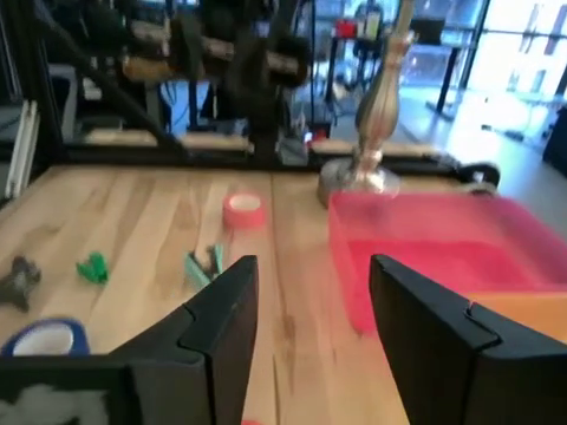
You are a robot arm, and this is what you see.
**From the camera, how far is the spot at pixel x=0, y=80? Reply in plain English.**
3455 millimeters from the camera.

**Compute the norm of the vector from the spot at pixel x=30, y=91 to the spot at pixel x=235, y=400. Reply in plain English.**
Approximately 701 millimeters.

**I wonder if the spot at pixel x=338, y=48 is further away from the camera than the spot at pixel x=434, y=231.**
Yes.

**I want to know how far the spot at pixel x=500, y=381 is from the camera. Reply in plain English.**
57 millimeters from the camera.

**How long would a straight line from the spot at pixel x=288, y=324 to the spot at pixel x=500, y=381 be? Reply in plain English.**
Looks like 331 millimeters.

**From the camera, how far is the spot at pixel x=30, y=91? Reply in plain English.**
The spot at pixel x=30, y=91 sits about 610 millimeters away.

